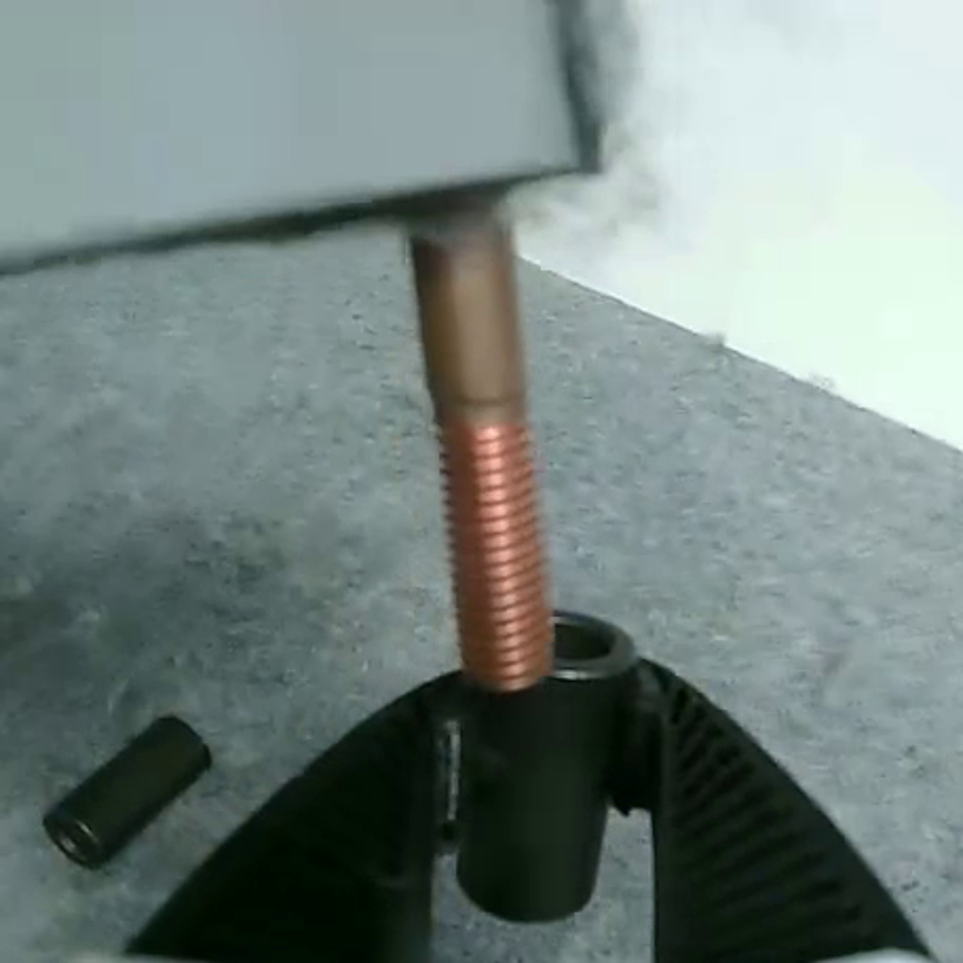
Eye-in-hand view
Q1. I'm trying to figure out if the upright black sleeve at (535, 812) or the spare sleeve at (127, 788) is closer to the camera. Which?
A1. The upright black sleeve

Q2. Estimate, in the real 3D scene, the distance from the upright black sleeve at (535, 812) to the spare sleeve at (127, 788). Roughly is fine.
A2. 6 in

